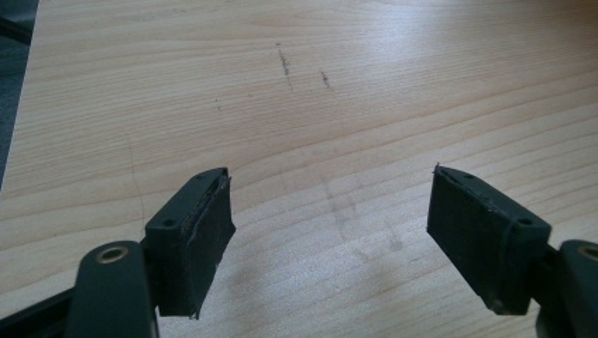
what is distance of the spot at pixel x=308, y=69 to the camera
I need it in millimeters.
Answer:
It's about 180 mm away.
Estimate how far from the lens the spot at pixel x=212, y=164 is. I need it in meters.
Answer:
0.148 m or so.
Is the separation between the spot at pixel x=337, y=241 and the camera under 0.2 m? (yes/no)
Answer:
Yes
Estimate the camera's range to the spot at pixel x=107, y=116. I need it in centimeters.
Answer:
Its depth is about 16.0 cm.
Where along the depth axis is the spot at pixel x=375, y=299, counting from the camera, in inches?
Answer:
Looks like 4.7 in.
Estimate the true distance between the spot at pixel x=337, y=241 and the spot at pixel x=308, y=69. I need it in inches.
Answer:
I'd say 4.0 in.
